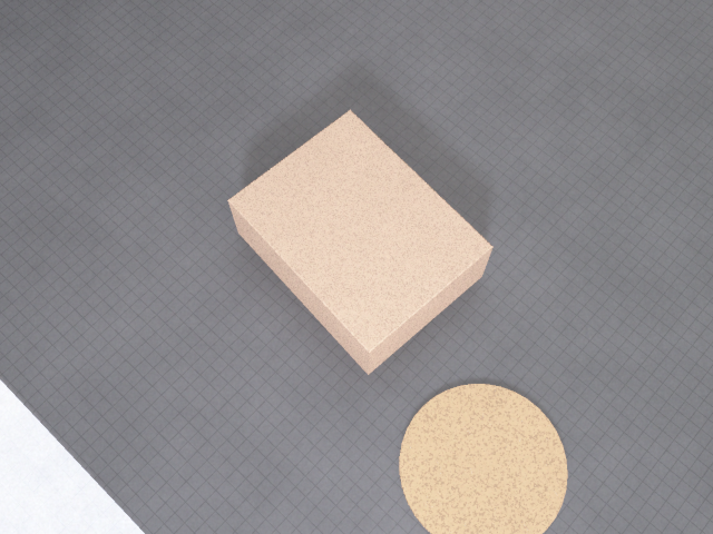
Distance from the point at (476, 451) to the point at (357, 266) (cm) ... 13.8
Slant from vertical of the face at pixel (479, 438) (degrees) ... 90
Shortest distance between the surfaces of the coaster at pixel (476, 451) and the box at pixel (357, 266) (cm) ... 3.9
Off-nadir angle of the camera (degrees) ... 23
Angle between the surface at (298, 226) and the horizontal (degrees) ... 0
